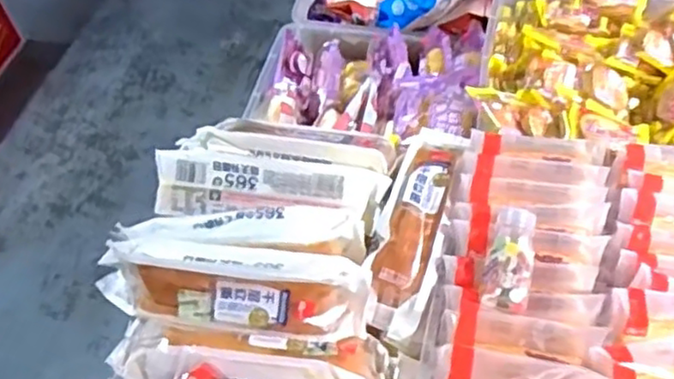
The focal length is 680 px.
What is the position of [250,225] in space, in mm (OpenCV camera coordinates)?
(-82, 34, 644)

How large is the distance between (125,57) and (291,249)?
163.2cm

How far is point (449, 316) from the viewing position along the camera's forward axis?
551 mm

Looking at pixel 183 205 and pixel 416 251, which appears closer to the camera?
pixel 416 251

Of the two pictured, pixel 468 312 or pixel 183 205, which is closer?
pixel 468 312

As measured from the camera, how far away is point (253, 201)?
68.8cm

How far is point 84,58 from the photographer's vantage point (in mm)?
2051

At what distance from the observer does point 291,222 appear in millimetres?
636

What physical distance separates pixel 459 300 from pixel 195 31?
1822mm

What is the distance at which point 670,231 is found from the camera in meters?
0.586

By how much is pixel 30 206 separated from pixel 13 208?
0.040 meters

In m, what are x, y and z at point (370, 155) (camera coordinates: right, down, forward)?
(0.035, -0.035, 0.699)

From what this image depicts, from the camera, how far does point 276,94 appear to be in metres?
0.879

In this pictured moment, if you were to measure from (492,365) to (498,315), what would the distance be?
45 millimetres

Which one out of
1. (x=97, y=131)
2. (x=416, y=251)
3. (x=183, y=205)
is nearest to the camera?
(x=416, y=251)

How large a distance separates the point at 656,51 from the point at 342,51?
1.367 feet

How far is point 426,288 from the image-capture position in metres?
0.599

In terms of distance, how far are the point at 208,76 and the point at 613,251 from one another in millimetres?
1654

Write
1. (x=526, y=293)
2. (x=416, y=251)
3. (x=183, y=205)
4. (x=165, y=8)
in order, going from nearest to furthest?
(x=526, y=293), (x=416, y=251), (x=183, y=205), (x=165, y=8)

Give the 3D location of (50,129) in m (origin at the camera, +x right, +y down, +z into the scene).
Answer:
(-0.807, -0.168, 1.900)

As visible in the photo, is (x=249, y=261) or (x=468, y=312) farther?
(x=249, y=261)

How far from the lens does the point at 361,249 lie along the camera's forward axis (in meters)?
0.635

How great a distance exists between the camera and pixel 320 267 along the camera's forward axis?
604 millimetres
